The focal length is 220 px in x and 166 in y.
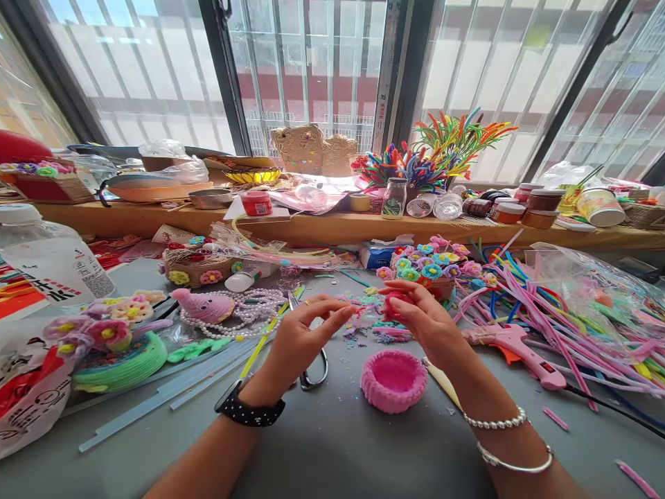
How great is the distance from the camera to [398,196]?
554 mm

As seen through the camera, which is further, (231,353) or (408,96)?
(408,96)

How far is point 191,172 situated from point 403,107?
2.825 ft

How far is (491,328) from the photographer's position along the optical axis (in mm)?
317

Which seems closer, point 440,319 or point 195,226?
point 440,319

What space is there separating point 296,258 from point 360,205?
0.26m

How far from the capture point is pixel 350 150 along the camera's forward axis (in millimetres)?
995

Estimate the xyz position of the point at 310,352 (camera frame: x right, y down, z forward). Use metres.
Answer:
(-0.018, 0.124, 0.205)

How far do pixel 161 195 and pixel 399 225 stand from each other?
594 mm

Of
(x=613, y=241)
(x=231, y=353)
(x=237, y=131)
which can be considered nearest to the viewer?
(x=231, y=353)

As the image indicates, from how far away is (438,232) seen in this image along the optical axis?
1.665 ft

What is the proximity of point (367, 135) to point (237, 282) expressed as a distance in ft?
3.27

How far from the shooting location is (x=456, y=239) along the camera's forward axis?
0.52 meters

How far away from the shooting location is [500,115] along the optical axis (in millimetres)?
901

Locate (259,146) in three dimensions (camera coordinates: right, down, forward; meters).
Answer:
(-0.337, -0.645, 1.071)

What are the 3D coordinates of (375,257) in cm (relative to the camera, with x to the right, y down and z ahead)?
(10.5, 2.5, 51.8)

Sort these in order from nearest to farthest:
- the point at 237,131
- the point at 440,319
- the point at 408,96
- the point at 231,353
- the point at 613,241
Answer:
the point at 440,319
the point at 231,353
the point at 613,241
the point at 408,96
the point at 237,131

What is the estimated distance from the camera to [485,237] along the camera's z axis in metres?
0.51

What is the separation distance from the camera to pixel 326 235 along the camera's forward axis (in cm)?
56.2

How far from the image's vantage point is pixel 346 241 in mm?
567

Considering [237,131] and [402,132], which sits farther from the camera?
[237,131]

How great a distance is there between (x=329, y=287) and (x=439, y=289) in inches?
8.72

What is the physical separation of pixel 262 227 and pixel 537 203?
67.7 centimetres
